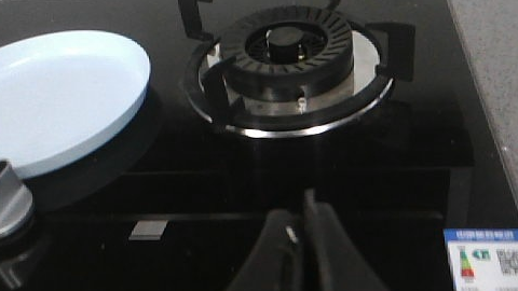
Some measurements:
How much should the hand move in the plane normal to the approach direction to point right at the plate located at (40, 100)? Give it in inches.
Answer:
Move 8.4in to the left and 3.2in down.
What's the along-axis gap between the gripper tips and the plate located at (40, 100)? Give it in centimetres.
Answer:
Close to 31.4cm.
